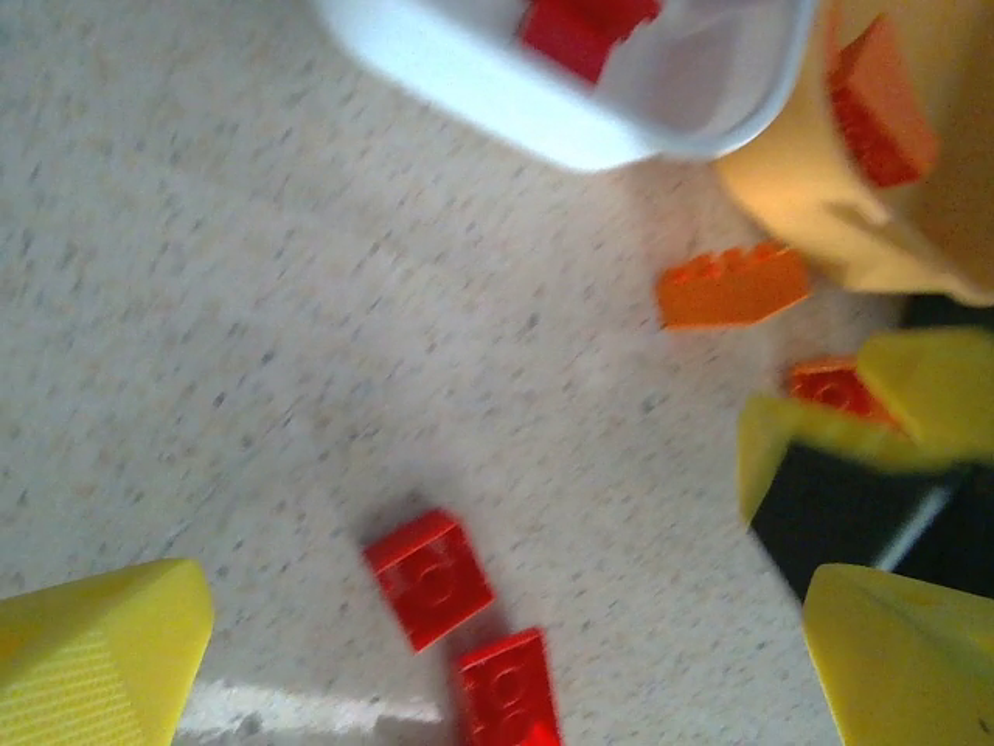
Prompt: For my lab report, what is the width of the red lego at 432,583, in centimeters?
Response: 3.0 centimeters

Prompt: In the actual world, the red lego at 432,583 is how far from the orange brick at 733,288, in centimeters?
Response: 14.4 centimeters

Prompt: How much does the orange brick at 733,288 measure along its longest side, in centimeters?
Response: 5.5 centimeters

